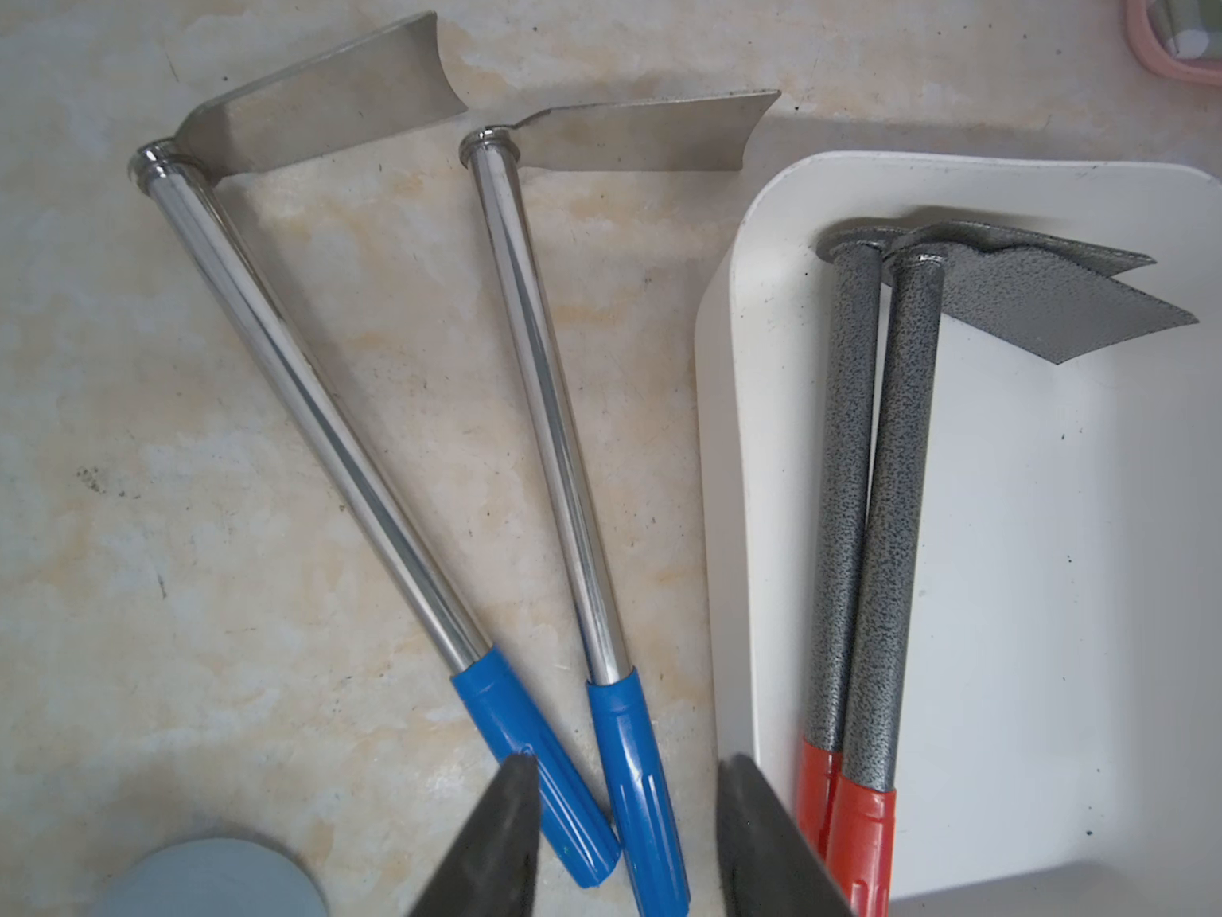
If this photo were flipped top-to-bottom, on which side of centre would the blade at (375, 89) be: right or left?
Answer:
Left.
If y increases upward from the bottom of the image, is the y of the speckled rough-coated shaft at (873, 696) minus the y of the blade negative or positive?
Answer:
Negative.
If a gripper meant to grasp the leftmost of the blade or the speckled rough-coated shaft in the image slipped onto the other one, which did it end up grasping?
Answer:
The speckled rough-coated shaft.
